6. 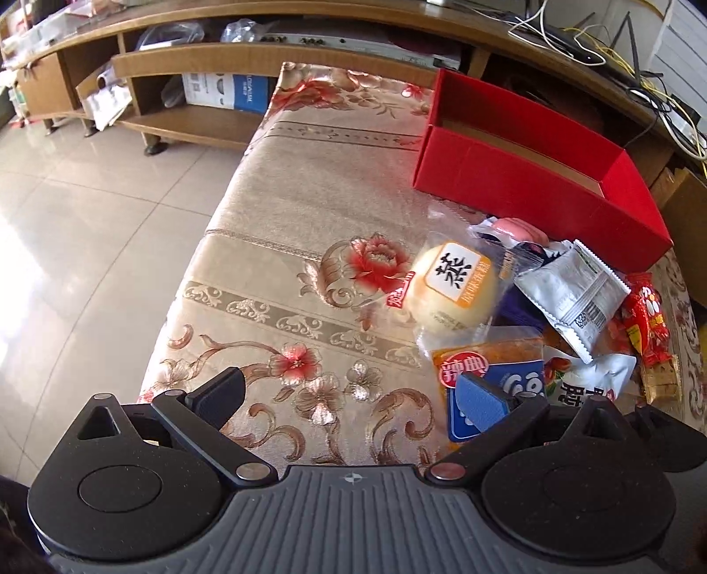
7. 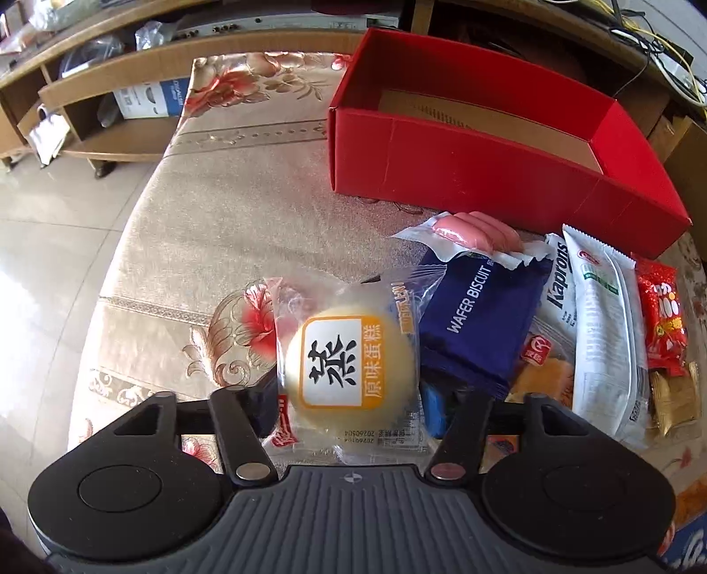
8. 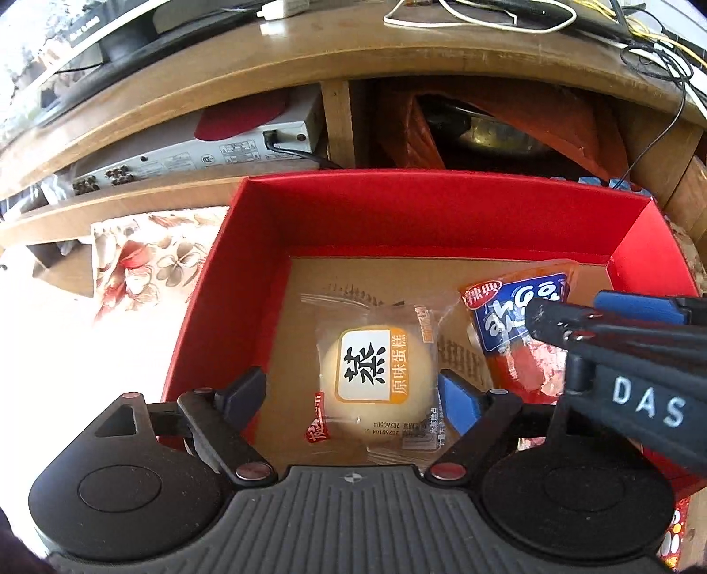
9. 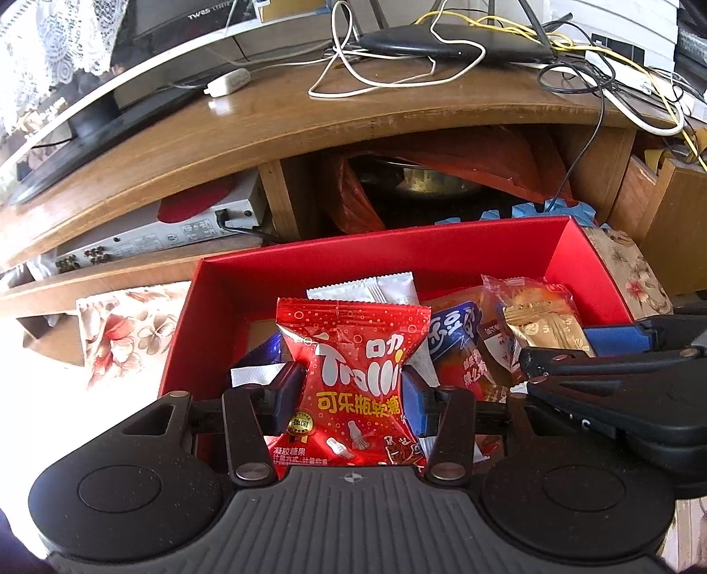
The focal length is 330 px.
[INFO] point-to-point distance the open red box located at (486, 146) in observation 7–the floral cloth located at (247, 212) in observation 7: 15.3 centimetres.
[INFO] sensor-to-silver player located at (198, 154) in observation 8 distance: 24.9 centimetres.
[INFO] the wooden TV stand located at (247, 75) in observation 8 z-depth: 15.7 centimetres.
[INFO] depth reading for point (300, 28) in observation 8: 20.9 centimetres.
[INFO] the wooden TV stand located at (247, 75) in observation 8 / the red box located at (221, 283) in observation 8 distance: 12.5 centimetres.
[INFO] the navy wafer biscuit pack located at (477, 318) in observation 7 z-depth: 15.9 centimetres.
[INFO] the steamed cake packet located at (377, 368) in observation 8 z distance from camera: 14.2 centimetres.
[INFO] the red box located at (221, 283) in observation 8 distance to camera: 16.2 centimetres.
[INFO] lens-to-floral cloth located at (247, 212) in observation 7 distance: 20.6 centimetres.
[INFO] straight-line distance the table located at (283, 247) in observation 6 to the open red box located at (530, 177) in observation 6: 20.7 centimetres.
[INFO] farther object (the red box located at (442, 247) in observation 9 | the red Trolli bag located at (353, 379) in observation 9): The red box.
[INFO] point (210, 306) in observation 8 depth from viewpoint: 15.2 centimetres.
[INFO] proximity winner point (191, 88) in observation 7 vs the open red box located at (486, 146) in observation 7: The open red box located at (486, 146) in observation 7.
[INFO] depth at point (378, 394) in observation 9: 13.9 centimetres.
